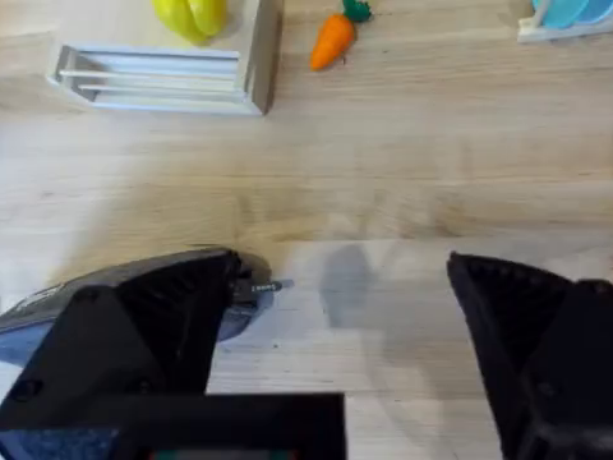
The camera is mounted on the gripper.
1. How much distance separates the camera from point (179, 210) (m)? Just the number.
0.459
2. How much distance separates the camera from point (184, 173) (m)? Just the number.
0.462
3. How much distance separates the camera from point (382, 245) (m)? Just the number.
0.417
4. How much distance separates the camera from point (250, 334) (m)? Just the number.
0.432
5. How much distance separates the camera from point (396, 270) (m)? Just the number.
0.412
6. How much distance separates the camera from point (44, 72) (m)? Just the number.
0.505
